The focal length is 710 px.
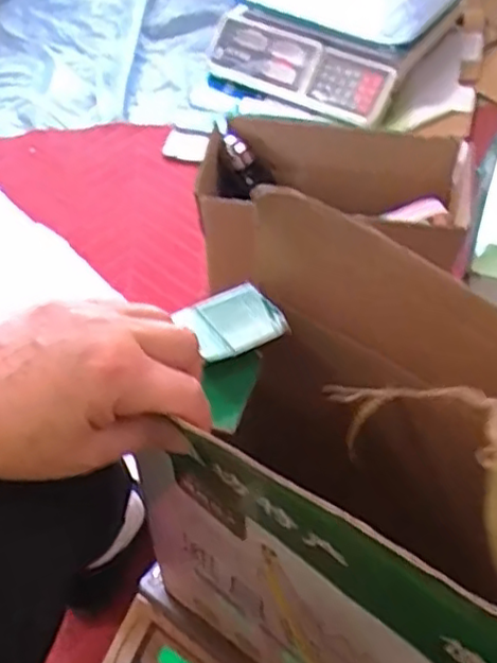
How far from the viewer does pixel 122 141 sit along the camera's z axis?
1.169 m

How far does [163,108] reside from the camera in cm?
129.9

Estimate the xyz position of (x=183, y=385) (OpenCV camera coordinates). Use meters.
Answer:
(-0.028, 0.023, 0.305)

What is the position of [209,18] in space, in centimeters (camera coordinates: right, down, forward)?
(-7.8, -61.1, 145.3)

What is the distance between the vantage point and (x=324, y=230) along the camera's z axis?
39.0 centimetres

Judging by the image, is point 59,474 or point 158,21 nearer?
point 59,474

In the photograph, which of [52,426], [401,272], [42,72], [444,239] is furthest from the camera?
[42,72]

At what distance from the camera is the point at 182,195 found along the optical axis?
1.030m

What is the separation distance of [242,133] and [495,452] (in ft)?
1.872

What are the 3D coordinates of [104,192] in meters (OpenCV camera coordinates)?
(-0.218, -0.208, 1.093)

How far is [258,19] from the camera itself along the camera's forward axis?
124.9 centimetres

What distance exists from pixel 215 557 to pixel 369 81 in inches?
36.61

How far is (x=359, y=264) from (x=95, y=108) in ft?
3.240

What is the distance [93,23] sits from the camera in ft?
4.767

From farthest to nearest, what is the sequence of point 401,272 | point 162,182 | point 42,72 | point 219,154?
point 42,72 > point 162,182 > point 219,154 > point 401,272

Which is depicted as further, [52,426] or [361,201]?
[361,201]

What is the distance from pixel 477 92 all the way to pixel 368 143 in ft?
1.647

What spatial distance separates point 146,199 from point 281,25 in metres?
0.427

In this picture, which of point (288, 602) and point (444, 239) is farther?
point (444, 239)

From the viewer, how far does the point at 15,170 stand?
1142 millimetres

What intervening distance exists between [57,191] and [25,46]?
49.4 cm

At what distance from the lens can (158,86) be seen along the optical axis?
1.320 metres

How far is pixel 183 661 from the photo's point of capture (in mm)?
603
